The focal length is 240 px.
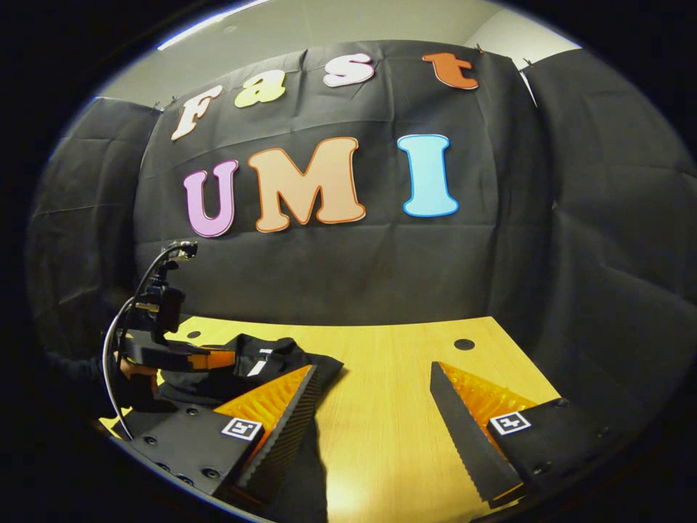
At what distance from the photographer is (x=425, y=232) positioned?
2.259 feet

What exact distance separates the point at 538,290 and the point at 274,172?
3.381ft

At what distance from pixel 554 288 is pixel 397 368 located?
2.266 ft

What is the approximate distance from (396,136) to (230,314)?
93.2 cm

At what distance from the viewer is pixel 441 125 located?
62.5cm

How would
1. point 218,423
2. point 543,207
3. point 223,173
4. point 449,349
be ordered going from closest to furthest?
1. point 218,423
2. point 449,349
3. point 543,207
4. point 223,173

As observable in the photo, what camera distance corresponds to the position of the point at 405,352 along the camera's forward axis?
53.9 centimetres

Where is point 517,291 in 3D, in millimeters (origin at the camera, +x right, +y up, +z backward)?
(580, -103, -671)

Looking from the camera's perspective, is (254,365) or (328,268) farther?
(328,268)

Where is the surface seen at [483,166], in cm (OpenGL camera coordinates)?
(41.8, 35.9, -62.5)

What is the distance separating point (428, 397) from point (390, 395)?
0.243ft

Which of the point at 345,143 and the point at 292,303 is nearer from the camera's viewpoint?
the point at 345,143

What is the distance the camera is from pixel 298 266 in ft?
2.528

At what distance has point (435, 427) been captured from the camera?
0.920 feet

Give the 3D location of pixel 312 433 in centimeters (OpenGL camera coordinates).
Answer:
(-6.9, -32.1, -29.8)

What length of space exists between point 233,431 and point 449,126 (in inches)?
34.99

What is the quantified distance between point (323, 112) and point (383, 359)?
881 mm

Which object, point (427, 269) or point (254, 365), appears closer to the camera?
point (254, 365)

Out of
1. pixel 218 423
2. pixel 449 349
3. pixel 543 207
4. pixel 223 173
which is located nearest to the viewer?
pixel 218 423

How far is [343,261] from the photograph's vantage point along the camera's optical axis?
2.445 ft

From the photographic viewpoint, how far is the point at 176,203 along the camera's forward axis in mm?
813

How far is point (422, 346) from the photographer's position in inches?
21.92

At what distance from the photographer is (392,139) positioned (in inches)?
25.96
